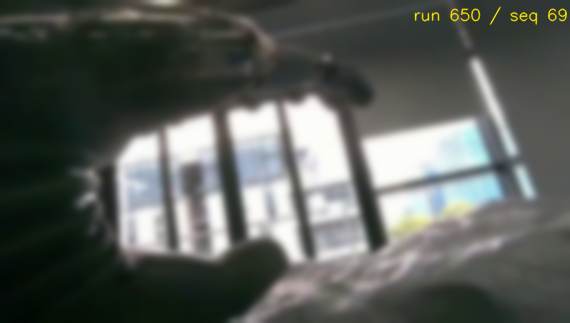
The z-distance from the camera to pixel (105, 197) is 2.43 m.
